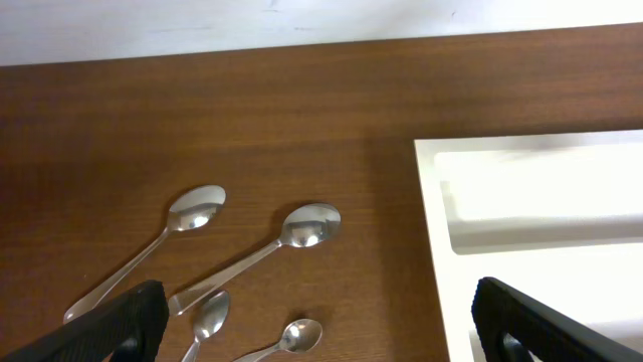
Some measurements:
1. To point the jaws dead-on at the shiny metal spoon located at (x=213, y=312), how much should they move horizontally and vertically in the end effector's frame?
Left: 0.102 metres / down: 0.172 metres.
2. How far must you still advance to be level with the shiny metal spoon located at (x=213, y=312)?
~0.149 metres.
